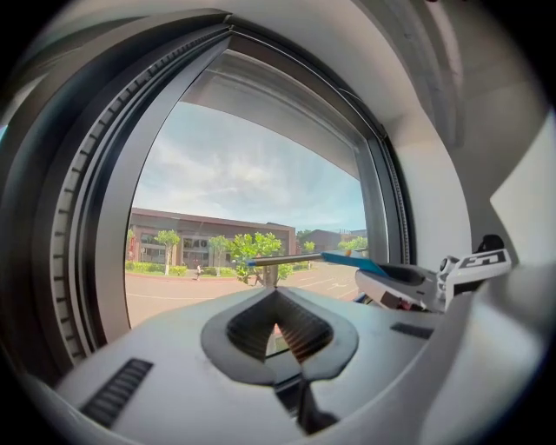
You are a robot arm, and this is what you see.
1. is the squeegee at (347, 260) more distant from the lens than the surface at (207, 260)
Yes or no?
No.
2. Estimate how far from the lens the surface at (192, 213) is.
268 millimeters.
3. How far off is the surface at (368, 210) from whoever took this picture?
565 millimeters.
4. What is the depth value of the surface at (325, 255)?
202 millimeters.
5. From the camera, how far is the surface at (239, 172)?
324 millimeters.
